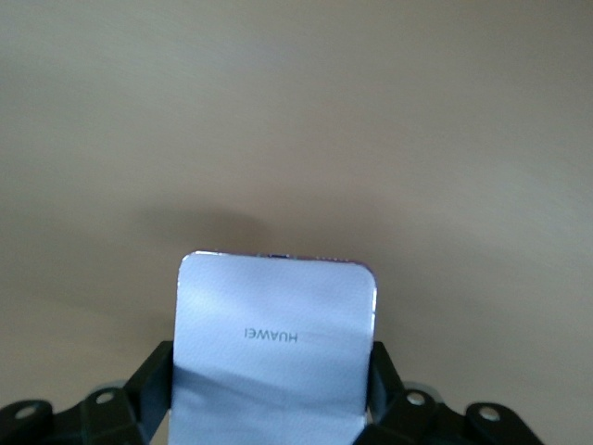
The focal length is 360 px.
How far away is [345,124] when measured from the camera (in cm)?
19.3

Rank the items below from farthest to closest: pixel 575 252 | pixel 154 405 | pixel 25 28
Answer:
pixel 575 252 > pixel 25 28 > pixel 154 405

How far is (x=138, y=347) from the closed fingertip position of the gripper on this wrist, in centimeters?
9.4

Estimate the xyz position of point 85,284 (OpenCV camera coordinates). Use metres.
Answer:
(-0.118, 0.033, 0.198)

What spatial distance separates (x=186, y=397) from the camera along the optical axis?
0.130 m

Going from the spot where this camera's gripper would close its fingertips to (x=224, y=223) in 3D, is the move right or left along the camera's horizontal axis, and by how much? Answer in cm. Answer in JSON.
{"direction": "left", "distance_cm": 3.0}

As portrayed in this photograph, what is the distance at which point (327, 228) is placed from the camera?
0.666ft

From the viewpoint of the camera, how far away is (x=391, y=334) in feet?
0.716

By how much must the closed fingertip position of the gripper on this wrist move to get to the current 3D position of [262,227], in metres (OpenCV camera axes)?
(-0.009, -0.058, 0.036)

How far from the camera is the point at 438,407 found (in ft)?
0.350

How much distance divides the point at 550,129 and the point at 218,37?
19.0 cm

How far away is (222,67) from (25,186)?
0.121m

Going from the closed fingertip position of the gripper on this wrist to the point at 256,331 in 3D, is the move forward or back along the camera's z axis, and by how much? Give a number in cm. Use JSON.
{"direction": "back", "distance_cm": 3.4}

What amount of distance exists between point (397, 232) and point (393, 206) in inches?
0.61

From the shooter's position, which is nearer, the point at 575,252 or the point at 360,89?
the point at 360,89

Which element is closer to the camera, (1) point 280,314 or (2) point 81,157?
(1) point 280,314

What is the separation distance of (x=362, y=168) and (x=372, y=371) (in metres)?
0.109

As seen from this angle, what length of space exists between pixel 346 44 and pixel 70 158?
15.5cm

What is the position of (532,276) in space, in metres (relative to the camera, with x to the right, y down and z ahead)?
(0.144, 0.033, 0.219)

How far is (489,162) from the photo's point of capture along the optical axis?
0.204m

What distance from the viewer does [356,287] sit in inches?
5.11

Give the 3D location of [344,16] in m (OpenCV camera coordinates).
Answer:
(0.023, -0.107, 0.183)

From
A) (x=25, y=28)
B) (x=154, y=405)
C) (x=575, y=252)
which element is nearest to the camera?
(x=154, y=405)

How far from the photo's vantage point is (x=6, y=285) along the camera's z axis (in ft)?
0.637

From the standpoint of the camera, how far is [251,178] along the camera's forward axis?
0.194 m

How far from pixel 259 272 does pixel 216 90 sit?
10.6 cm

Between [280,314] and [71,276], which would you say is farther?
[71,276]
